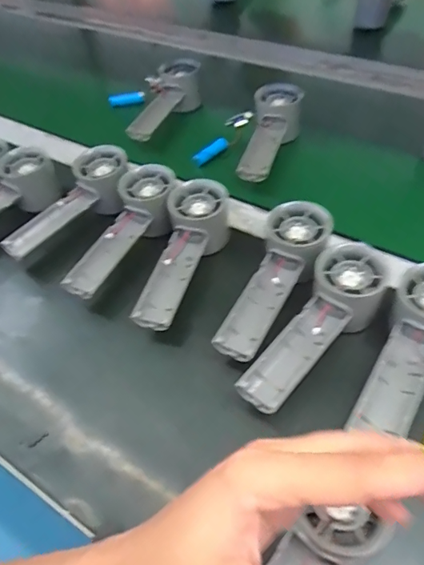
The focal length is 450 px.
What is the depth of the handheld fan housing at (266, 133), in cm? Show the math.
Edges: (284, 82), (259, 182)
True size: about 12.6 cm
Size in the image = sqrt((284 - 259)^2 + (182 - 82)^2) = 103 px
Depth = focal length * true size / size in the image = 450 * 12.6 / 103 = 55.0 cm
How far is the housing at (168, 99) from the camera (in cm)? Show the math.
Edges: (125, 129), (199, 81)
True size: about 12.3 cm
Size in the image = sqrt((199 - 125)^2 + (129 - 81)^2) = 88 px
Depth = focal length * true size / size in the image = 450 * 12.3 / 88 = 62.9 cm
